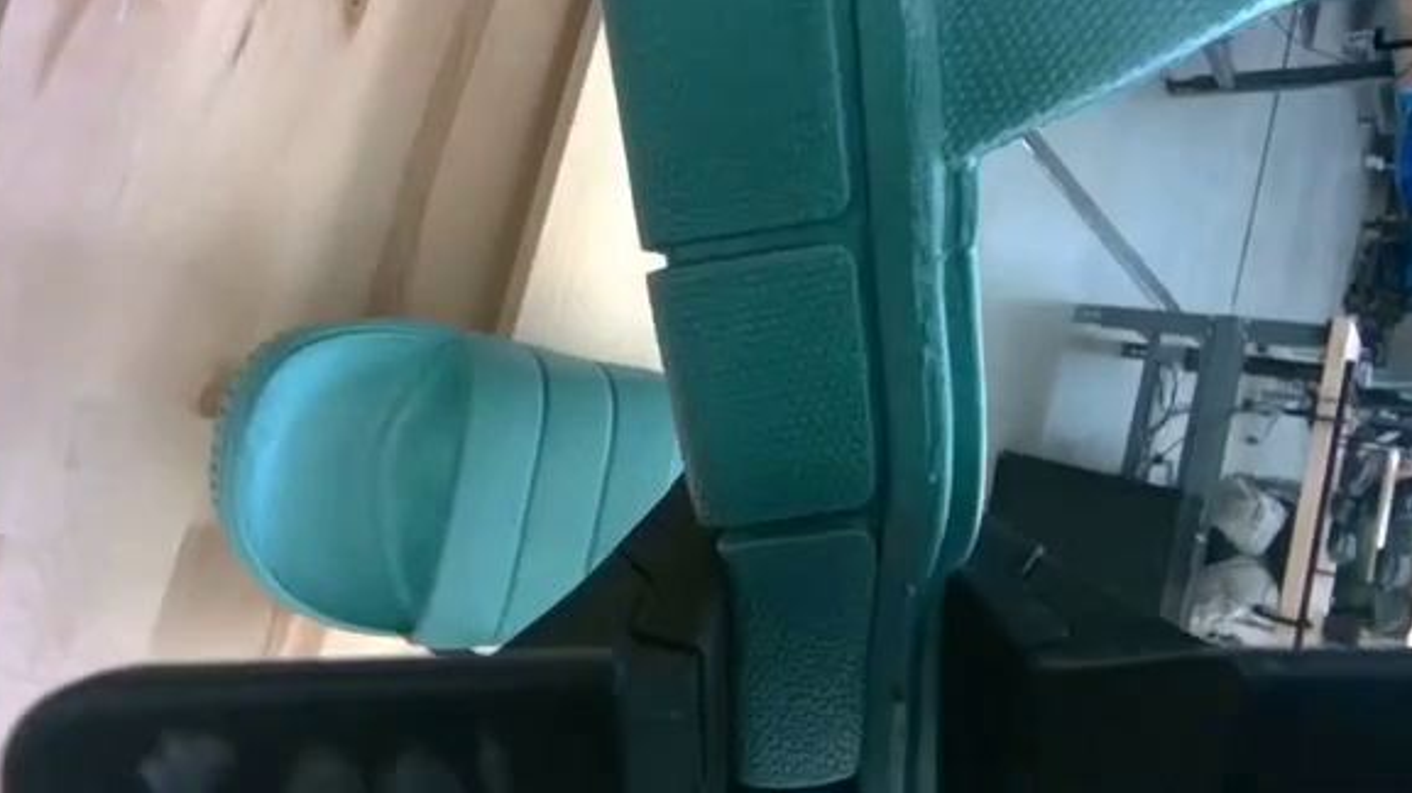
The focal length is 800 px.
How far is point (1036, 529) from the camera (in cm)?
245.2
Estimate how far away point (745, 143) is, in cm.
6.8
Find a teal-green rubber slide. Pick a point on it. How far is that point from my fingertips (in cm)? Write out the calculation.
Where the fingertips would meet: pixel (822, 481), depth ≈ 10.9 cm
Teal-green rubber slide: pixel (446, 461), depth ≈ 23.7 cm
Ahead = object depth - fingertip depth = 23.7 - 10.9 = 12.8 cm
Right of the fingertips ≈ -9.9 cm
Down from the fingertips ≈ 1.6 cm
Straight-line distance = √(ahead² + right² + down²) = √(12.8² + (-9.9)² + 1.6²) = 16.3 cm
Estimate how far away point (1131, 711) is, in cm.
4.9
